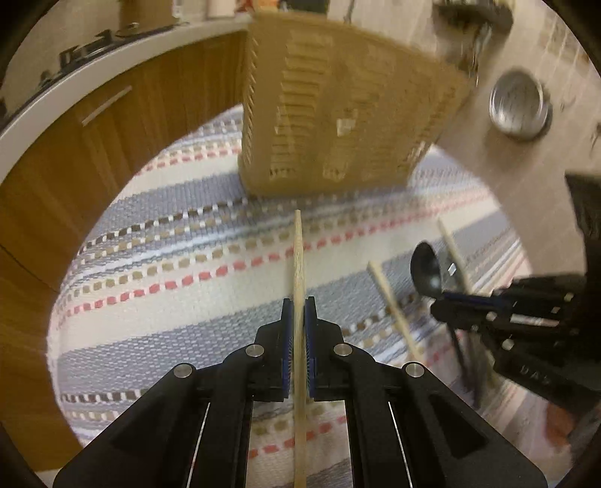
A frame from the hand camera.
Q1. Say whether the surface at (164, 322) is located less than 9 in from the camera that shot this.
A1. yes

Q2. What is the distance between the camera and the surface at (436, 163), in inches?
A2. approximately 11.5 in

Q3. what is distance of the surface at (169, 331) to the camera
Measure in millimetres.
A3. approximately 124 mm

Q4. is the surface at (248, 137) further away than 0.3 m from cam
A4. no

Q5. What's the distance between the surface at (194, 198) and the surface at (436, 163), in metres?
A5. approximately 0.329 m

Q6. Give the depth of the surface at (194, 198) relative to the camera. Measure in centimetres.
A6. approximately 17.6 cm

